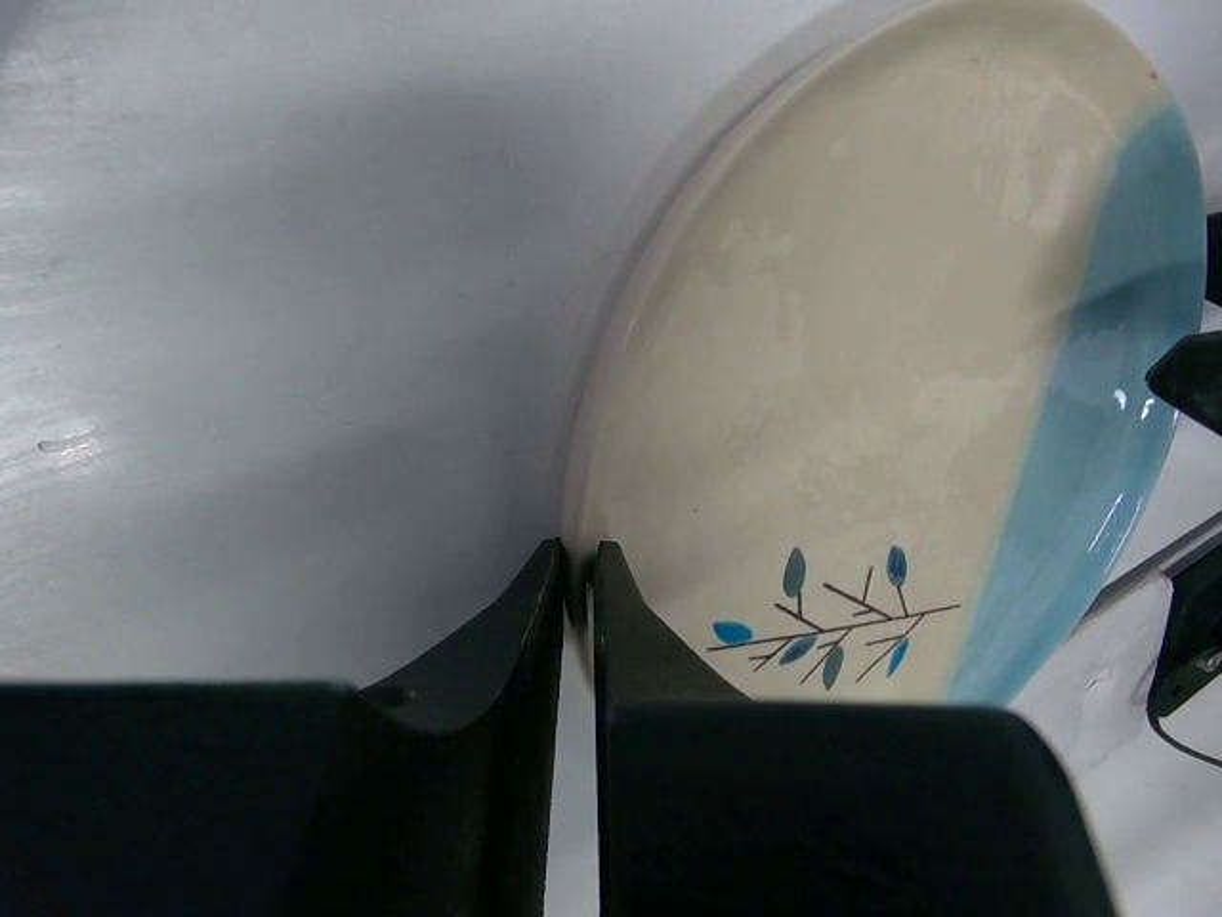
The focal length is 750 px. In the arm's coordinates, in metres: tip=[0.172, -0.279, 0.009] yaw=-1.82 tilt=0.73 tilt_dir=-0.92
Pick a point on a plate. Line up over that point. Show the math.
Plate: at (871, 444)
Where the gripper would land: (577, 551)
Offset right in the image: about 0.076 m
Offset up in the image: about 0.012 m
Image right, in the arm's axes = (cos(yaw), sin(yaw)) = (cos(-1.82), sin(-1.82)) = (-0.247, -0.969)
Image up, in the arm's axes = (-sin(yaw), cos(yaw)) = (0.969, -0.247)
Move = offset right * image right + offset up * image up = 0.076 * (-0.247, -0.969) + 0.012 * (0.969, -0.247) = (-0.007, -0.077) m
Target = tip + move = (0.172, -0.279) + (-0.007, -0.077) = (0.165, -0.356) m
Length of the move = sqrt((-0.007)^2 + (-0.077)^2) = 0.077 m
Lined up before moving (within 0.02 m)? 0.077 >= 0.02, so no
